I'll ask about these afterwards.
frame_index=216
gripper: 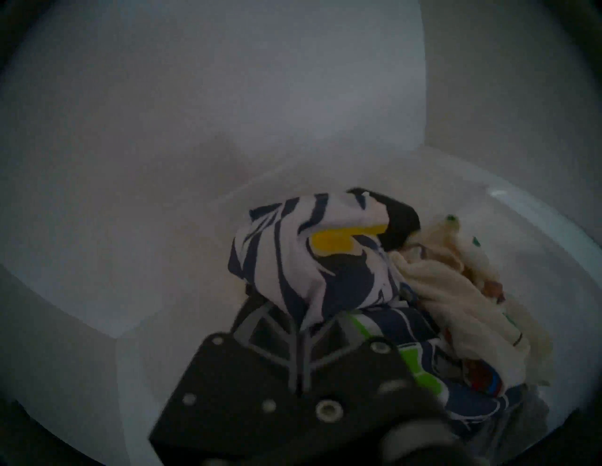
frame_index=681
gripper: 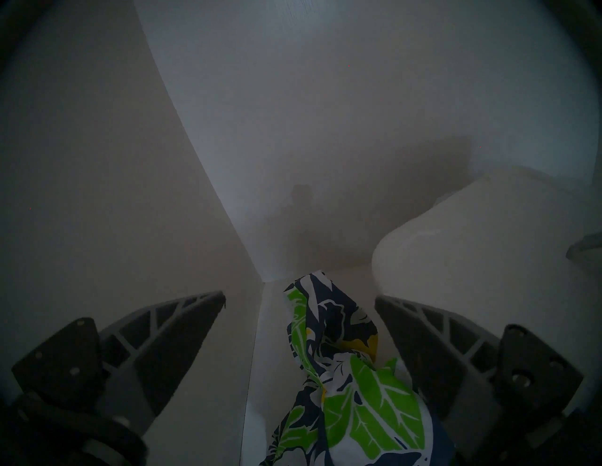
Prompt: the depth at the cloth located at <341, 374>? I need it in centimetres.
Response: 20.5 cm.

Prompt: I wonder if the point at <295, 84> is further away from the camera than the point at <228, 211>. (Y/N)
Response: N.

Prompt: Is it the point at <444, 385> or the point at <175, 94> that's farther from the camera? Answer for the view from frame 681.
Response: The point at <175, 94>.

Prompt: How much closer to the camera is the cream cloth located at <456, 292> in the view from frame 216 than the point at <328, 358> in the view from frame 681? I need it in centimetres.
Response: 6.1 cm.

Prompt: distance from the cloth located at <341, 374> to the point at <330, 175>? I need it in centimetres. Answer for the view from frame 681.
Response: 31.9 cm.

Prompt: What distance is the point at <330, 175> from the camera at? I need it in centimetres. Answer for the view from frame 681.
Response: 41.6 cm.

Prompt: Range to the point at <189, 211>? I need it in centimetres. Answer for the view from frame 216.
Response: 40.9 cm.

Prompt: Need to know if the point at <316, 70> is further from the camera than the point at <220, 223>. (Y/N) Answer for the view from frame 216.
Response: N.

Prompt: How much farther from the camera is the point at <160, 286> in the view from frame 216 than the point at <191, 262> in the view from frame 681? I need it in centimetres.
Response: 15.2 cm.

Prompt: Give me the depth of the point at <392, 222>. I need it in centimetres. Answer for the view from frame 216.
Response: 24.5 cm.

